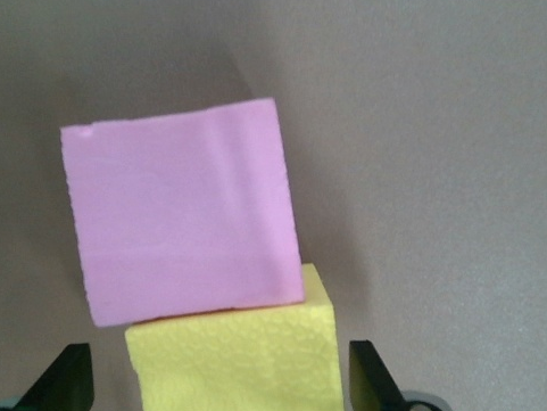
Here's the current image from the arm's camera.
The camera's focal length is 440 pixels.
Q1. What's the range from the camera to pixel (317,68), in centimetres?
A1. About 18.0 centimetres from the camera.

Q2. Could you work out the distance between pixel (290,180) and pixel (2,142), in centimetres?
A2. About 13.4 centimetres apart.

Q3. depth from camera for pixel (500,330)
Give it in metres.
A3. The depth is 0.180 metres.

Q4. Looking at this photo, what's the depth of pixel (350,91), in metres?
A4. The camera is 0.179 metres from pixel (350,91).

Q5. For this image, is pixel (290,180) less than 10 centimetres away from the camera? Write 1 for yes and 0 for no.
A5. 0

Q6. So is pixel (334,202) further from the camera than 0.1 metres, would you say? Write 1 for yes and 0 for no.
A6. 1

